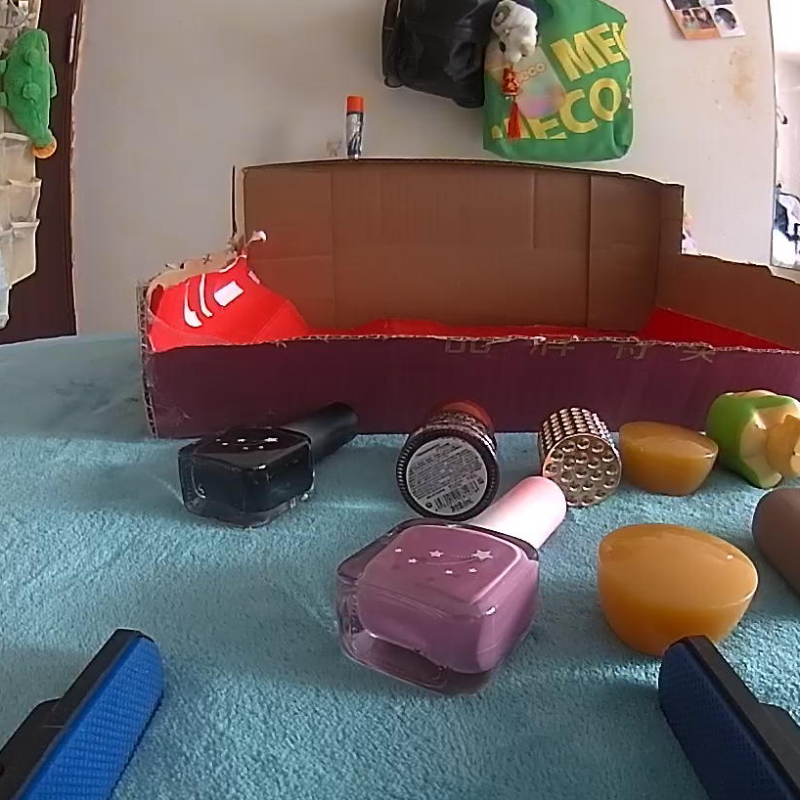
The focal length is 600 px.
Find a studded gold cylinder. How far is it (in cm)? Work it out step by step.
Location: (578, 455)
Edges: (542, 470), (613, 442)
Apparent span = sqrt((613 - 542)^2 + (470 - 442)^2) = 76 px
Physical span ≈ 2.4 cm
Distance = focal length * physical span / apparent span = 600 * 2.4 / 76 = 18.9 cm
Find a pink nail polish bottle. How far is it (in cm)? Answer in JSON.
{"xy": [437, 600], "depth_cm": 10.8}
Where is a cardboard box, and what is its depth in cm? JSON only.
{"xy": [469, 251], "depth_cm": 46.0}
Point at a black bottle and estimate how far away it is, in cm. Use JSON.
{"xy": [246, 476], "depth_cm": 16.4}
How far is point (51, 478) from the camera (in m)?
0.195
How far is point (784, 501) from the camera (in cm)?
14.8
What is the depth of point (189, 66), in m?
1.093
